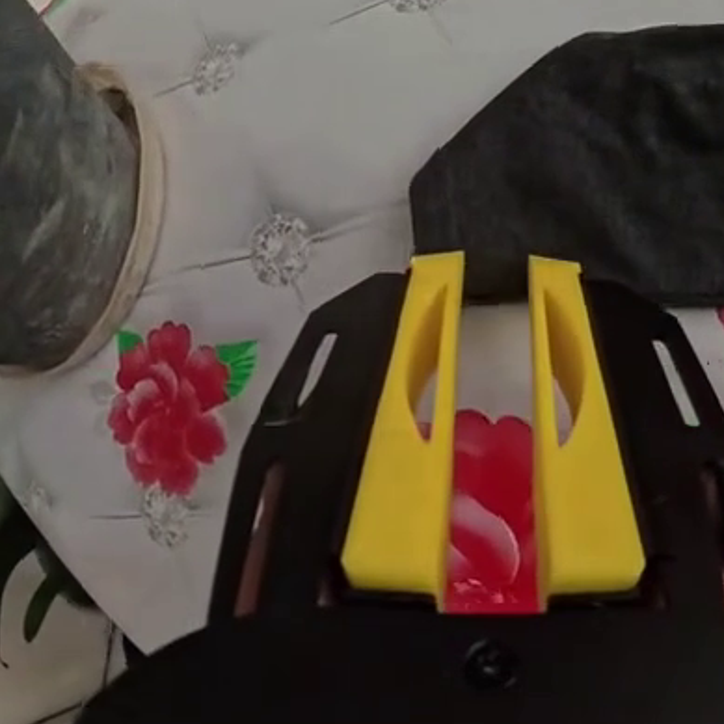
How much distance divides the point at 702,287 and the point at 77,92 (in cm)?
28.7

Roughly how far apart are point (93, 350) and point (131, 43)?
217 mm

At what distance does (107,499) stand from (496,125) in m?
0.291

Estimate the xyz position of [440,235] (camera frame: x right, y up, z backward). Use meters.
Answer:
(0.032, 0.052, -0.210)

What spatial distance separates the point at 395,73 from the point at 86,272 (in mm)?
179

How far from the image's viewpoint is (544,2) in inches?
7.61

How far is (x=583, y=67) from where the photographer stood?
184 millimetres

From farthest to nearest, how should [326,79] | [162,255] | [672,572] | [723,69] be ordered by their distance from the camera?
[162,255], [326,79], [723,69], [672,572]

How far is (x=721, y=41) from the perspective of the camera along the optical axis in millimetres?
155

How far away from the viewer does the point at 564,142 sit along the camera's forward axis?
188 millimetres

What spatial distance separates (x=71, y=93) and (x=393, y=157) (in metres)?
0.155

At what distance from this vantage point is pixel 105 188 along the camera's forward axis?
23.6 cm

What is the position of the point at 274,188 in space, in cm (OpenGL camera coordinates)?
(-4.6, 8.4, -25.2)

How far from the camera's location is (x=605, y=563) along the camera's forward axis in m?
0.062

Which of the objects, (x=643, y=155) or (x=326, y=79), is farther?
(x=326, y=79)

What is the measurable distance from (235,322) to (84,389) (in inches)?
4.89

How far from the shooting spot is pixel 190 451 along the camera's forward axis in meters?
0.266

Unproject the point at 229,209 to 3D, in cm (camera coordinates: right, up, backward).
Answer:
(-7.1, 7.6, -26.4)

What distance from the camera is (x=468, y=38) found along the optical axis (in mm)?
210

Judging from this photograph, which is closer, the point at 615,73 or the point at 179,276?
the point at 615,73

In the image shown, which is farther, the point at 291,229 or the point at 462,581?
the point at 291,229

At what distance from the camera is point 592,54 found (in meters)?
0.182

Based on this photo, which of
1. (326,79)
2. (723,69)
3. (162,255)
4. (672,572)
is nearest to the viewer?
(672,572)
